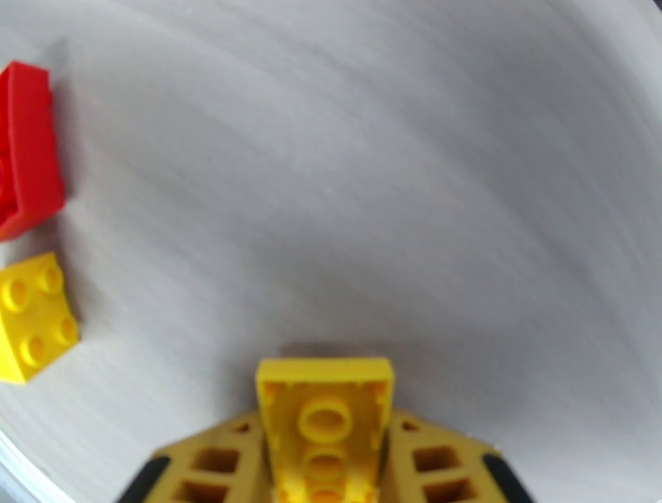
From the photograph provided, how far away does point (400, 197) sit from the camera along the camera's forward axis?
0.262 ft

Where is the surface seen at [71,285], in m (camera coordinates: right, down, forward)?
(-0.080, 0.010, 0.085)

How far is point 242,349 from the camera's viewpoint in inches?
3.46

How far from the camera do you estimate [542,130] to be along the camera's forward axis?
7.6 centimetres

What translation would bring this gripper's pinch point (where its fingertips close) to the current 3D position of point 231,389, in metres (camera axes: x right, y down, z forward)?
(-0.030, -0.011, 0.001)

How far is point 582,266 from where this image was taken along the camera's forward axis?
0.273 feet

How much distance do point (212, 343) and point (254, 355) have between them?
1.2cm

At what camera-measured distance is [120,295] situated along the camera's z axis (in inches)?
3.36

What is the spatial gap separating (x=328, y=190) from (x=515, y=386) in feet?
0.273

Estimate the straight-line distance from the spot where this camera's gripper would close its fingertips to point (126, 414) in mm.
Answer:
73

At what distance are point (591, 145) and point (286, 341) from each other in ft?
0.350

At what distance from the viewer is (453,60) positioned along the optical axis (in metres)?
0.073

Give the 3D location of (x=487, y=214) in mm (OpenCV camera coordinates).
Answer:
(41, -10, 80)

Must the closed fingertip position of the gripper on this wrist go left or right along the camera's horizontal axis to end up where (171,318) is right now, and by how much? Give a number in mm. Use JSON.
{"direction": "left", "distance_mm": 45}

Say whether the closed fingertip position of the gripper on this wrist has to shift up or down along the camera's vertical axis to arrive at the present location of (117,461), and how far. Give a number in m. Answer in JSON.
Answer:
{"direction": "down", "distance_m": 0.036}

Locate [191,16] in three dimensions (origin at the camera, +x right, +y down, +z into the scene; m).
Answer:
(-0.037, -0.064, 0.070)

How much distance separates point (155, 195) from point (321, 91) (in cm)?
4.9

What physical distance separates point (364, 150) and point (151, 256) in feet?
0.198

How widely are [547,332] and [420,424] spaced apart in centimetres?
4.9

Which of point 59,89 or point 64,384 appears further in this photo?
point 64,384

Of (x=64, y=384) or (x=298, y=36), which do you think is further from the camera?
(x=64, y=384)

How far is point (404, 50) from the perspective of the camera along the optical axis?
72 mm

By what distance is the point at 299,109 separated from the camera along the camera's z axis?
7.6 centimetres

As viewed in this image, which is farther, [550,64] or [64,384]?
[64,384]

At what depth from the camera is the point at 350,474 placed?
0.076 metres
